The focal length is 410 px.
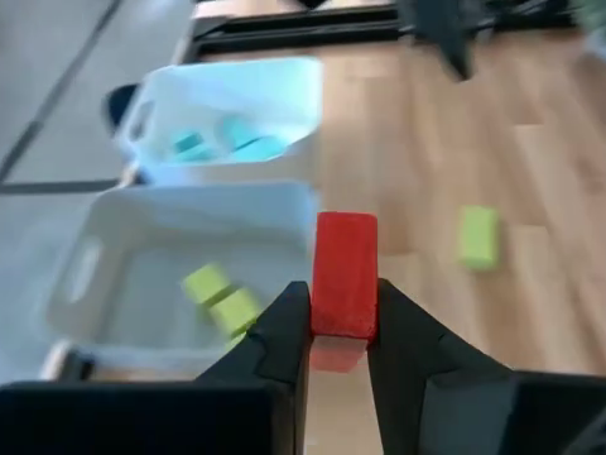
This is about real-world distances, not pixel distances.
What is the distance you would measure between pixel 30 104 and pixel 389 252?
258.0 cm

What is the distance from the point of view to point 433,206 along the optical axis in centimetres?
41.3

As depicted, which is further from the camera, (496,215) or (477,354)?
(496,215)

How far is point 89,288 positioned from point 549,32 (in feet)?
2.196

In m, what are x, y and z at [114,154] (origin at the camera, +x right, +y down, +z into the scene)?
(-0.886, -0.340, 1.906)

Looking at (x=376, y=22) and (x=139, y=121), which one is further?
(x=376, y=22)

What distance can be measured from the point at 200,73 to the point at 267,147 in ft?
0.391

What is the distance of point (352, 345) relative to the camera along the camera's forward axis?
0.091m

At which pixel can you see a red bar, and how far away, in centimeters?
[344, 274], 9.0 centimeters

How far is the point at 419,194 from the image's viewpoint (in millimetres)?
425

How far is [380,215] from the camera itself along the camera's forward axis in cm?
41.3

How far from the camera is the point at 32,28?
288.1cm

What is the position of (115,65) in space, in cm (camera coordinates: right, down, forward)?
(-112.3, -97.1, 243.1)

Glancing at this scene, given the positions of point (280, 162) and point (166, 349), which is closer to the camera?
point (166, 349)

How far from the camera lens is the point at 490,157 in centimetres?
44.7

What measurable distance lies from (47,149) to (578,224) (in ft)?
7.343

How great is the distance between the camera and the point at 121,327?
359 mm

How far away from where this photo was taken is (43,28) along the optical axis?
286.2cm
